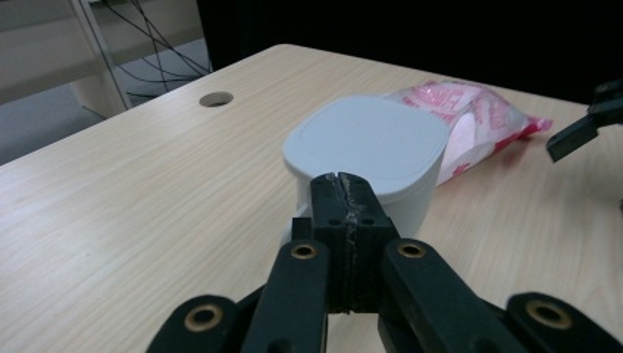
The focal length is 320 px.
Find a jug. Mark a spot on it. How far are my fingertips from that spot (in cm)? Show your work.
Where the fingertips would meet: pixel (338, 197), depth ~ 11.4 cm
Jug: pixel (368, 138), depth ~ 16.7 cm
Ahead = object depth - fingertip depth = 16.7 - 11.4 = 5.3 cm
Right of the fingertips ~ 2.0 cm
Down from the fingertips ~ -2.7 cm
Straight-line distance = sqrt(ahead**2 + right**2 + down**2) = sqrt(5.3**2 + 2.0**2 + (-2.7)**2) = 6.3 cm
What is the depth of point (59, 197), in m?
0.31
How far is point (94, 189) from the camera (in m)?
0.32
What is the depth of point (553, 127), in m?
0.38
